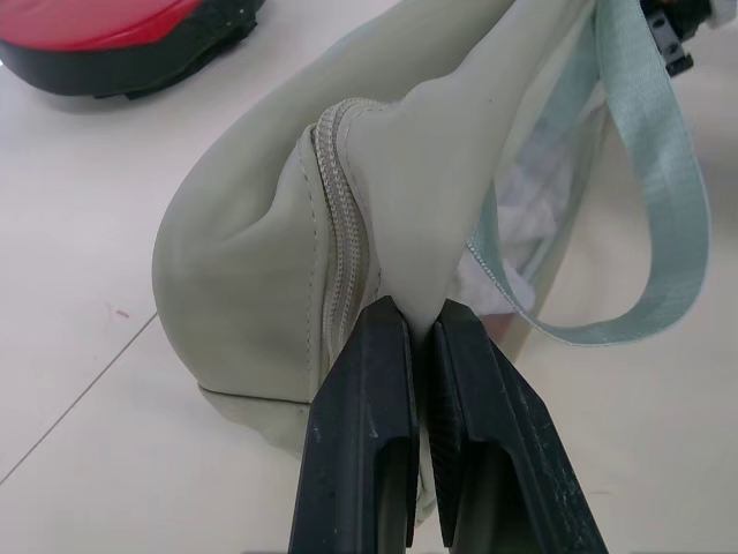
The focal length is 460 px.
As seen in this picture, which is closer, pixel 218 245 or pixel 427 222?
pixel 427 222

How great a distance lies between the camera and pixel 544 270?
0.241 metres

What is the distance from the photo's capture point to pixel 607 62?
0.556 ft

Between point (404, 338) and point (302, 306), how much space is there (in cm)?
4.7

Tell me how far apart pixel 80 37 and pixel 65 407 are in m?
0.281

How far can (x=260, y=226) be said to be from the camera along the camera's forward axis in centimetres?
10.7

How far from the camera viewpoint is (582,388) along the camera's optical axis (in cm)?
20.2

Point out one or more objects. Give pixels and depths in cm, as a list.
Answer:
- zipper [345,231]: 10.2 cm

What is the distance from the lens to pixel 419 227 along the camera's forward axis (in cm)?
8.4

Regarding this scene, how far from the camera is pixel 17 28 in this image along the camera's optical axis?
14.35 inches

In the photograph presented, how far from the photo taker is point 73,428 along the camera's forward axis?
23.8cm

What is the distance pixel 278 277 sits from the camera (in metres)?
0.111

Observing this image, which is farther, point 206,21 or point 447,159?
point 206,21

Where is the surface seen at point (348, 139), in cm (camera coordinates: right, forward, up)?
(-0.4, 9.7, 3.0)

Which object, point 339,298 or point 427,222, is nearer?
point 427,222

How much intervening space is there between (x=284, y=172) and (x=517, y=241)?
0.548 ft

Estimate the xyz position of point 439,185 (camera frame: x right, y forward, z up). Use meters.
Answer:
(0.013, 0.086, 0.018)

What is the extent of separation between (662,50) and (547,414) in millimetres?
188
